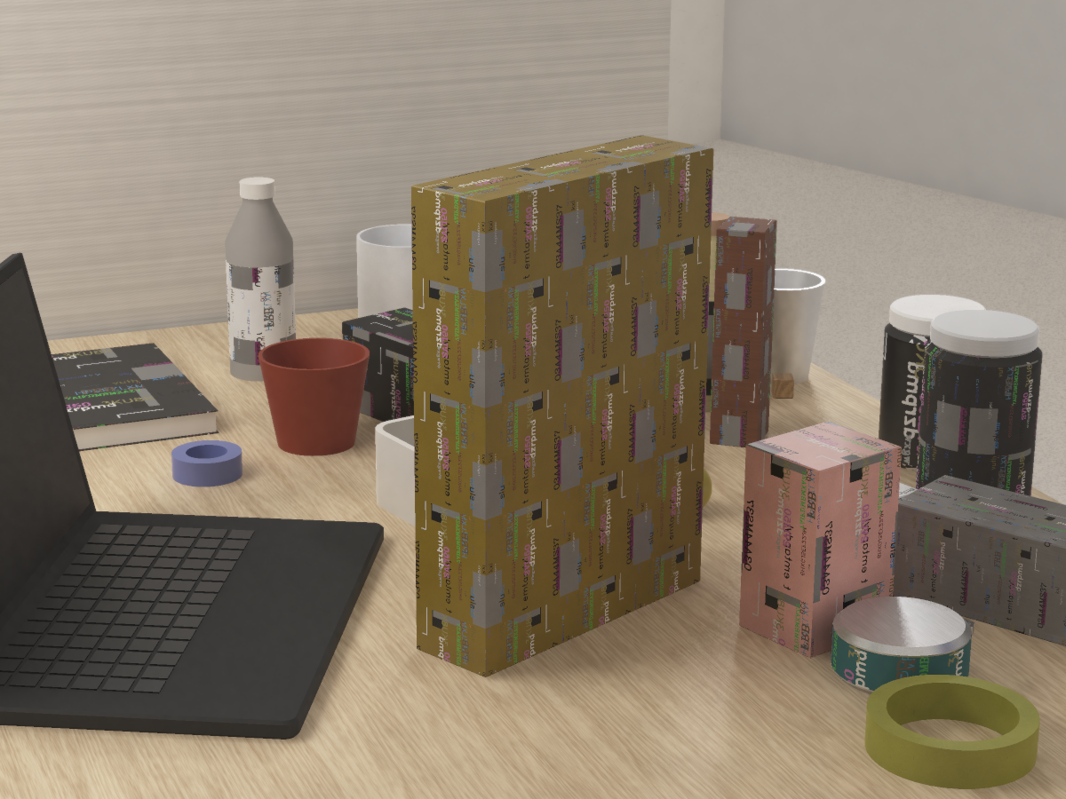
Query: What's the distance to the box at (743, 330) from the camera position? [feet]
Result: 5.8 feet
Query: So how far away from us is the spot at pixel (916, 514) in this picture? [feet]
Result: 4.8 feet
Query: depth of the spot at pixel (615, 449)
[feet]
Result: 4.7 feet
